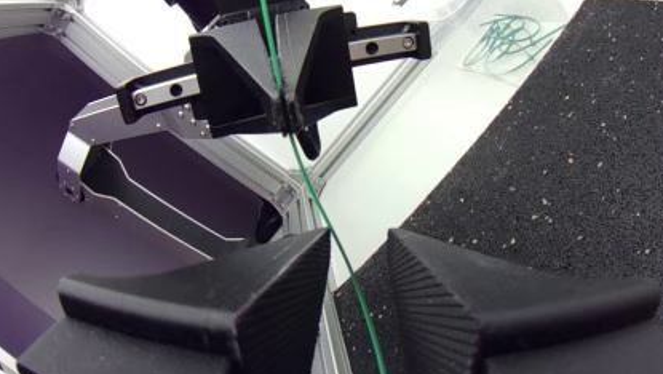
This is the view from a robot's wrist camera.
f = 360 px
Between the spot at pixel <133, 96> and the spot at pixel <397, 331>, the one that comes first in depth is the spot at pixel <133, 96>.
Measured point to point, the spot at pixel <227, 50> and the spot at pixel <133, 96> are 7.0 centimeters apart.
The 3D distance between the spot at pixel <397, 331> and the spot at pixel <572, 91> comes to 34.0 centimeters.
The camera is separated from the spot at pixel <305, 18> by 13.8 centimeters.
